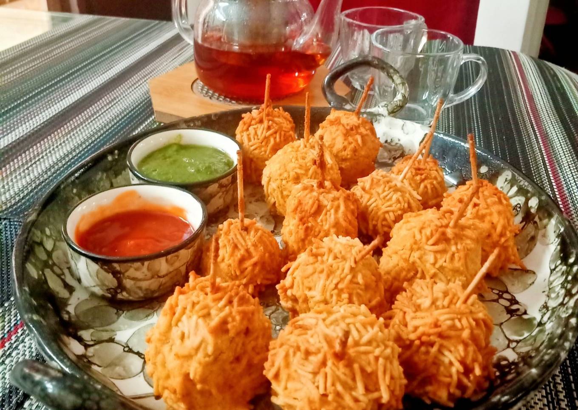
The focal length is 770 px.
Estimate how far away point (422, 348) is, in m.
0.308
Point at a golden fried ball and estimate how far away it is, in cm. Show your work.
Pixel: (443, 342)
Endpoints: (420, 281), (465, 398)
Size in the image = √((465 − 420)² + (398 − 281)²) = 125 px
Physical size ≈ 5.0 cm
Depth = focal length × physical size / size in the image = 770 × 5.0 / 125 = 30.8 cm
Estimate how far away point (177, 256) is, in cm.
35.4
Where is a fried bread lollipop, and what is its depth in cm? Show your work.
Pixel: (432, 247)
Endpoints: (383, 280), (475, 221)
Size in the image = √((475 − 383)² + (280 − 221)²) = 109 px
Physical size ≈ 5.0 cm
Depth = focal length × physical size / size in the image = 770 × 5.0 / 109 = 35.3 cm
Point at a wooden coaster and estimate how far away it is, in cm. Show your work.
Pixel: (195, 103)
Endpoints: (150, 96), (348, 91)
Size in the image = √((348 − 150)² + (96 − 91)²) = 198 px
Physical size ≈ 14.3 cm
Depth = focal length × physical size / size in the image = 770 × 14.3 / 198 = 55.6 cm
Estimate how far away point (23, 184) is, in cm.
44.8
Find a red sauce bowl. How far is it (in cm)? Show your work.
Pixel: (141, 265)
Endpoints: (69, 255), (205, 224)
Size in the image = √((205 − 69)² + (255 − 224)²) = 139 px
Physical size ≈ 6.5 cm
Depth = focal length × physical size / size in the image = 770 × 6.5 / 139 = 36.0 cm
